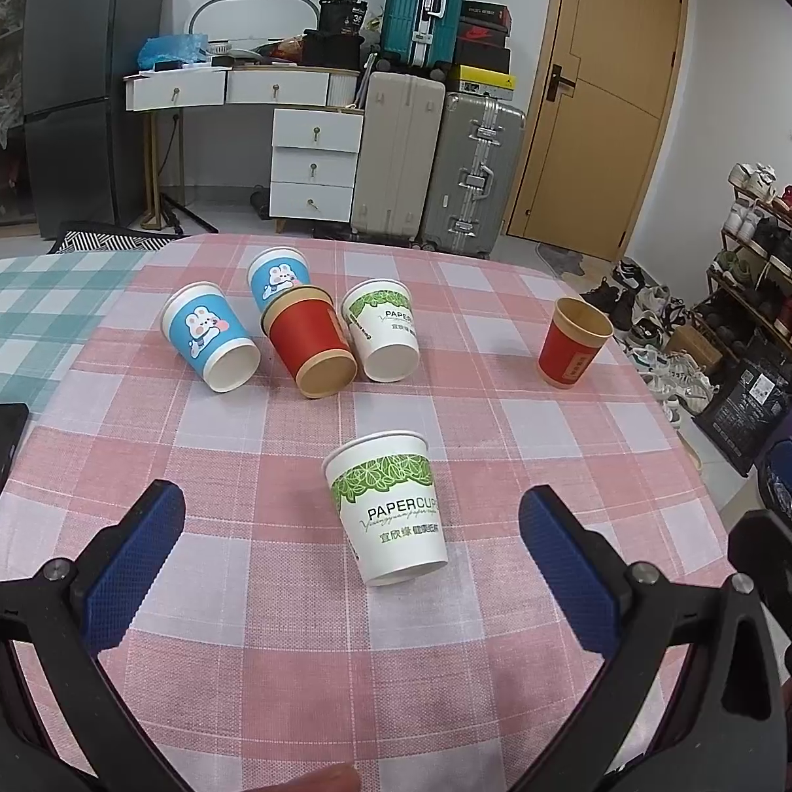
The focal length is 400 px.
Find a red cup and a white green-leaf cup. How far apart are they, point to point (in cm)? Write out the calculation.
Red cup: at (572, 341), depth ≈ 37.5 cm
White green-leaf cup: at (382, 336), depth ≈ 36.0 cm
Gap across the image ≈ 20.3 cm
Depth gap = 37.5 − 36.0 = 1.5 cm
Straight-line distance = √(gap across the image² + depth gap²) = √(20.3² + 1.5²) = 20.4 cm
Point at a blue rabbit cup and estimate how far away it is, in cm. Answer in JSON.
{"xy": [211, 339], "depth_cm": 32.4}
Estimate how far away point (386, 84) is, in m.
1.260
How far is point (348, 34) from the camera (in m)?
1.162
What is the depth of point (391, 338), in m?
0.357
